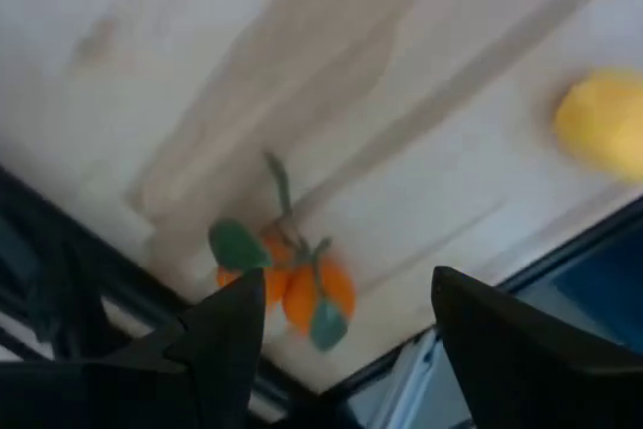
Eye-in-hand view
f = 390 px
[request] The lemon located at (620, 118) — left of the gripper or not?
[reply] no
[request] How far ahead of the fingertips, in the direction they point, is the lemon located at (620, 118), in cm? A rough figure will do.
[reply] 9
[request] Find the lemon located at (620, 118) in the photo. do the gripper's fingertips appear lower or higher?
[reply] lower
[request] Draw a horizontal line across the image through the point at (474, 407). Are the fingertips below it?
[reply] no
